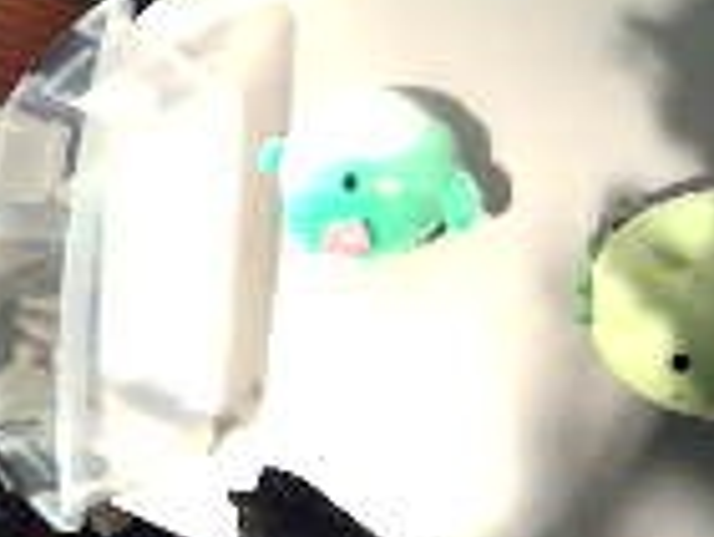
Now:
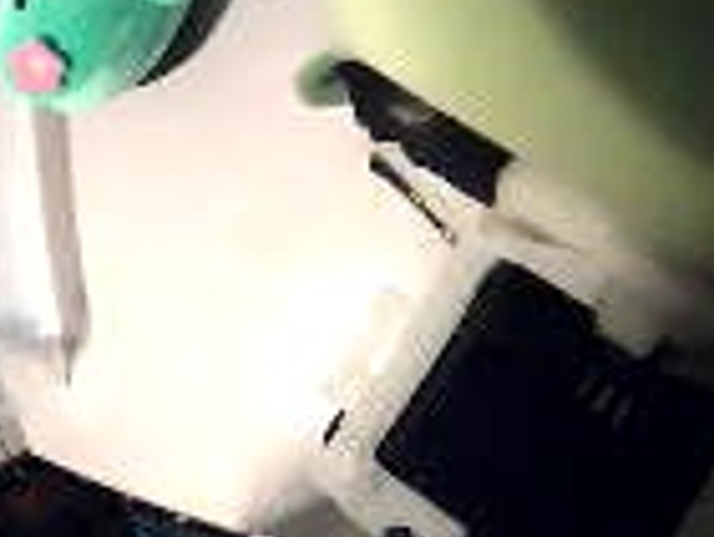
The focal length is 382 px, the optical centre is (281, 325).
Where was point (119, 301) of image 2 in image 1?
[301, 401]
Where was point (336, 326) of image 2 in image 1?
[496, 451]
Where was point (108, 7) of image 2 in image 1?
[417, 217]
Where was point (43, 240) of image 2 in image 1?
[223, 331]
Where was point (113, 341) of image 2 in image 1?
[275, 428]
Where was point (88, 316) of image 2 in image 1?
[258, 404]
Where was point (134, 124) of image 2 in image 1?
[357, 274]
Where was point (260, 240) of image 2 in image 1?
[454, 386]
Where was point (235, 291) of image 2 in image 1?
[423, 416]
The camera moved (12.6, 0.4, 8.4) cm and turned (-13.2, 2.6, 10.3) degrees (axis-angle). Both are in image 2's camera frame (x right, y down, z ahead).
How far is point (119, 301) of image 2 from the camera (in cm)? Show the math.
Same point in image 1: (301, 401)
Lens distortion: too large to triangulate
Estimated depth ≈ 26.7 cm
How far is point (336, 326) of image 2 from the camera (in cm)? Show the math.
Same point in image 1: (496, 451)
Lens distortion: too large to triangulate
Estimated depth ≈ 18.1 cm
